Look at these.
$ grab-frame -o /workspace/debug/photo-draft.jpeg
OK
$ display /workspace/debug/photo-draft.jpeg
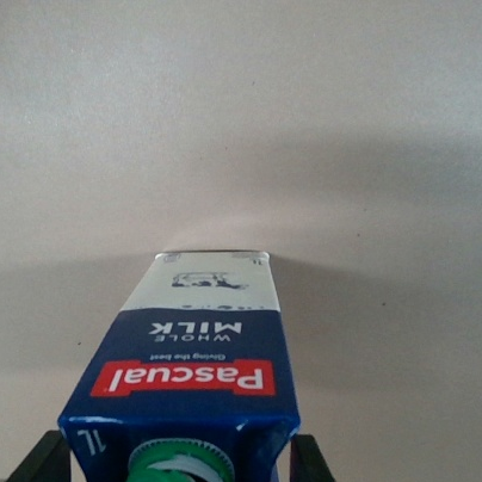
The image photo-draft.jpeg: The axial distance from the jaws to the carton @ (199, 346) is 0.8 cm.
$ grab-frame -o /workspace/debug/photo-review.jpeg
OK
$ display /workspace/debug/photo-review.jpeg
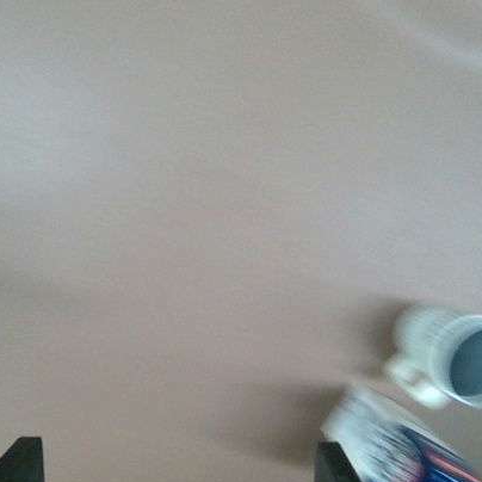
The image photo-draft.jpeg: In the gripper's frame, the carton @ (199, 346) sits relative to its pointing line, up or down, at 4.2 cm up.
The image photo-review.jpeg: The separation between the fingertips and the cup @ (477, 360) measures 44.8 cm.
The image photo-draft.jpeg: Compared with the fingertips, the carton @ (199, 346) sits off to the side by 0.7 cm right.
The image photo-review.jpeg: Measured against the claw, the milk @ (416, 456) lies right.
